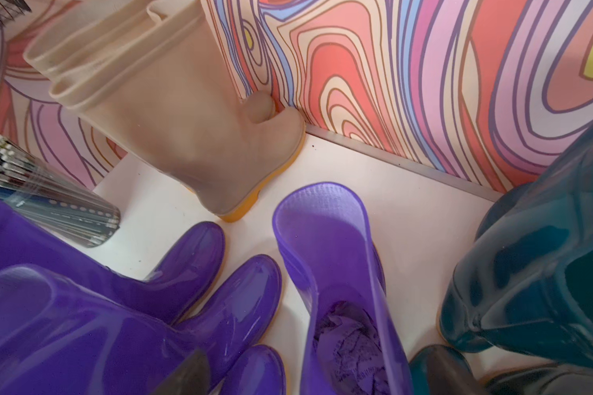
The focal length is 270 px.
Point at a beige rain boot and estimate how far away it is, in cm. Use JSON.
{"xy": [158, 96], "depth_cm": 27.5}
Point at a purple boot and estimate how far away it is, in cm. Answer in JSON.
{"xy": [60, 359], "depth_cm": 16.2}
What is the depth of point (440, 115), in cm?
39.7
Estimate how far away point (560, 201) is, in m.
0.133
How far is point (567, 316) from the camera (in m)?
0.104
